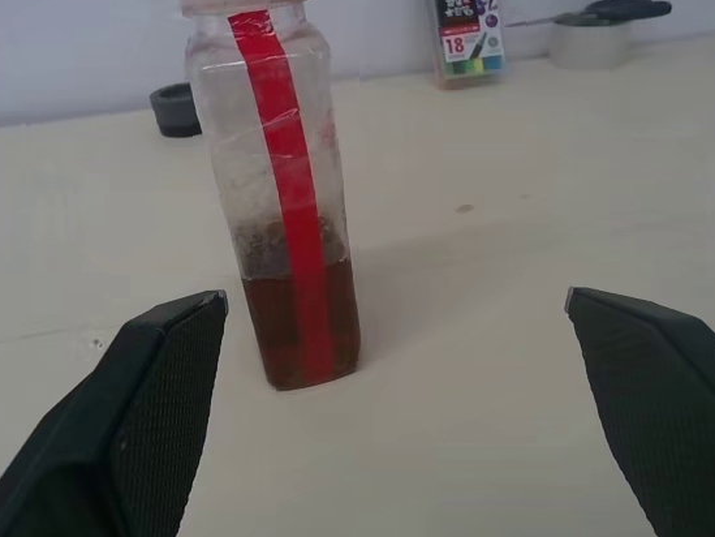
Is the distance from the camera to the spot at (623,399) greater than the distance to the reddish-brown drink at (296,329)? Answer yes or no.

No

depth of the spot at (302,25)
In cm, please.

15.6 centimeters

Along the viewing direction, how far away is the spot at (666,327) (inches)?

2.9 inches

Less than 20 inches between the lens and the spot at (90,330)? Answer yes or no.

Yes

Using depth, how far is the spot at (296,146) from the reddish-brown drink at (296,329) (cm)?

7.0 centimeters

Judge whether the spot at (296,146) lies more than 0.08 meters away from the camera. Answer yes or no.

Yes

